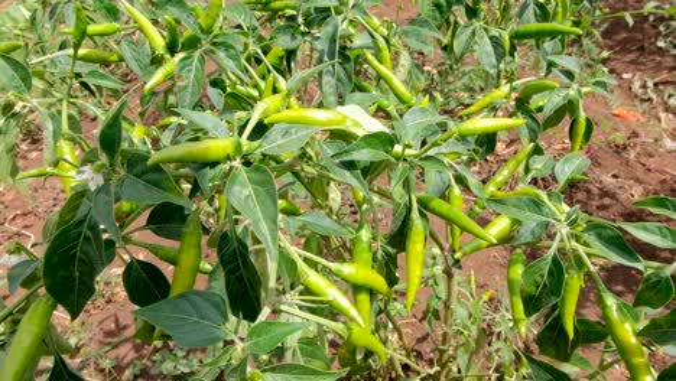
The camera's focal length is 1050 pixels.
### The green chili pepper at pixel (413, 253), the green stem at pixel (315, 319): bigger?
The green chili pepper

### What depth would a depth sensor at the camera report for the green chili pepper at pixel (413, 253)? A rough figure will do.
740 mm

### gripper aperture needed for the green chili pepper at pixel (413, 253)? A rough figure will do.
12 mm

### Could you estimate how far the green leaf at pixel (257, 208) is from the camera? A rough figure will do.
589 mm

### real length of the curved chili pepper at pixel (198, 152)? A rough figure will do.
55 mm

